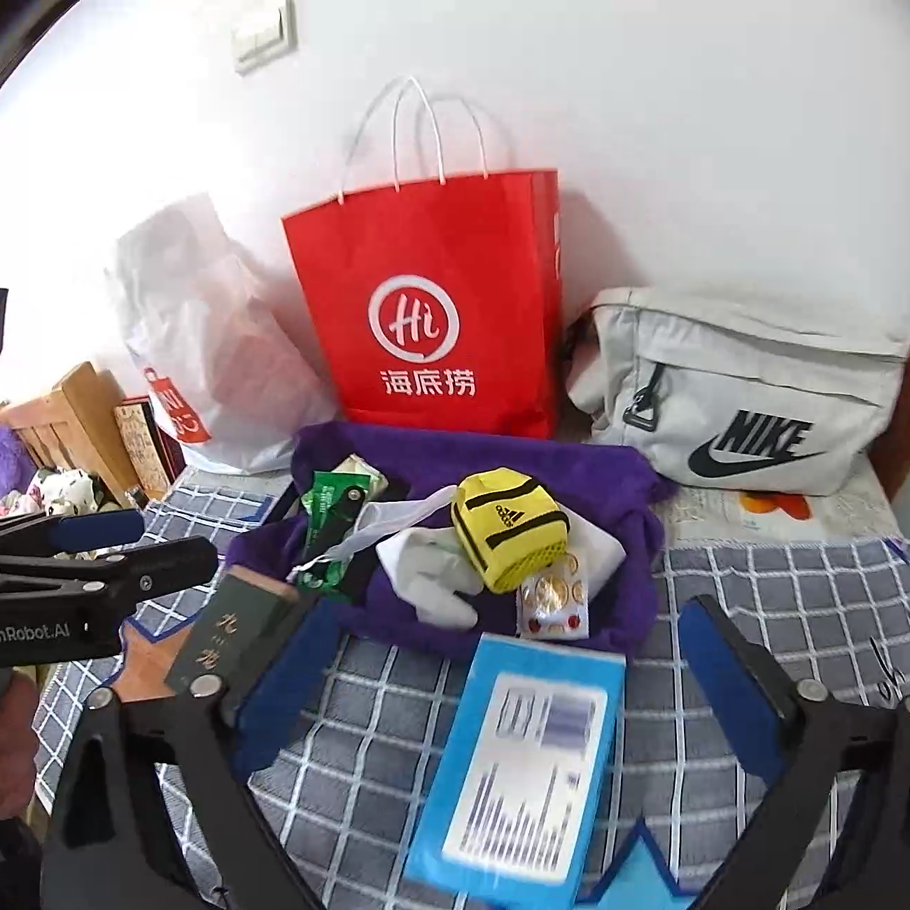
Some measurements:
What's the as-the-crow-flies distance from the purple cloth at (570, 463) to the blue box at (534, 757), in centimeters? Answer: I'd say 26.7 cm.
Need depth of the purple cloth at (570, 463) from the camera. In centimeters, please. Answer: Roughly 40.1 cm from the viewpoint.
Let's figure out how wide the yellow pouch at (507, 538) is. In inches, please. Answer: Maybe 3.0 in.
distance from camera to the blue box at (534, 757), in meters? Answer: Roughly 0.192 m.
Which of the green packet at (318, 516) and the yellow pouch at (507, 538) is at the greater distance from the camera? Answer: The green packet, by depth.
